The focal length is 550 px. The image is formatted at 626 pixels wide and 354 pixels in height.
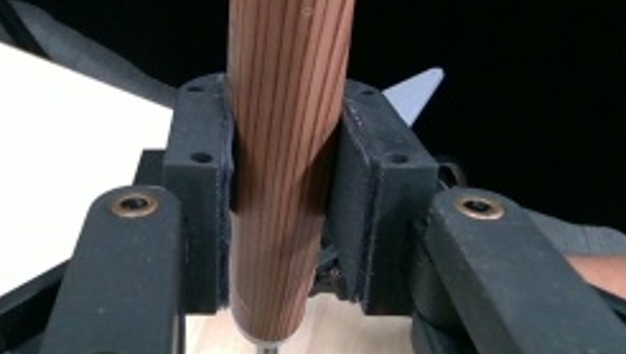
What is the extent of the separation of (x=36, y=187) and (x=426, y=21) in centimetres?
99.3

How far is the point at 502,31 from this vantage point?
123.1cm

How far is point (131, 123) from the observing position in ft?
1.815

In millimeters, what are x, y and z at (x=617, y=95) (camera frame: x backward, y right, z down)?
(-1296, 665, -184)

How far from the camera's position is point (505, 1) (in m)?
1.182

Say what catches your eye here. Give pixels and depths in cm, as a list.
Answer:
- handle (296, 75): 8.8 cm

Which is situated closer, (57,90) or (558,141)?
(57,90)

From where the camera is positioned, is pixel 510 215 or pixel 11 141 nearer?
pixel 510 215

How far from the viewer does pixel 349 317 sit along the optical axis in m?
0.481

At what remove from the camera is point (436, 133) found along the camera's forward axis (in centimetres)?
146.2

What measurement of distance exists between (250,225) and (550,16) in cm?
124.4

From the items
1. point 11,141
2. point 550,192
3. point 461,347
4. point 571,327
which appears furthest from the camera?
point 550,192

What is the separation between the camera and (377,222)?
0.086 meters

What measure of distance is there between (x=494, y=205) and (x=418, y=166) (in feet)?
0.038

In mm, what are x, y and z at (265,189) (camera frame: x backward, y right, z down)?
(-101, -9, 2)

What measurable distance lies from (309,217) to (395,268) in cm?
2.2

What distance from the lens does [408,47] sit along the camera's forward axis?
130.0 cm

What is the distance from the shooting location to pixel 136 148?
0.531 metres
